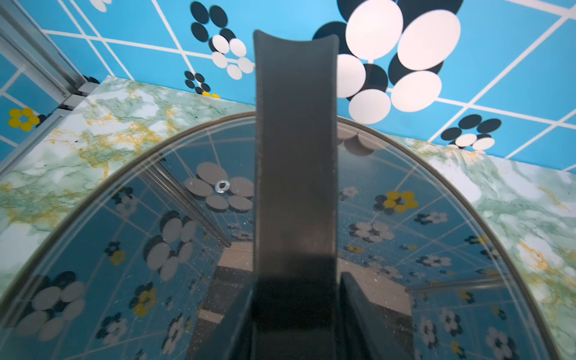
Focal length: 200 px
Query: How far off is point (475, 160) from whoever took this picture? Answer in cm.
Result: 30.5
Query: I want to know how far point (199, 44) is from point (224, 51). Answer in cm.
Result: 3.1
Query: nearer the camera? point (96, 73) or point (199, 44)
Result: point (199, 44)
